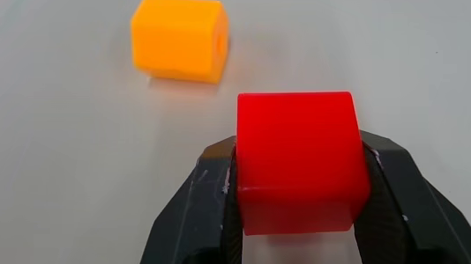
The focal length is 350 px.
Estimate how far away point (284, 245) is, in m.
0.098
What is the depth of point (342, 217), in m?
0.083
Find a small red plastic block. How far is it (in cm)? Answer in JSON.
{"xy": [303, 178], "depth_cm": 7.3}
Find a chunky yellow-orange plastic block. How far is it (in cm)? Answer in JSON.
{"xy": [180, 33], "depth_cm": 12.3}
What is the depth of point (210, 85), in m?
0.145
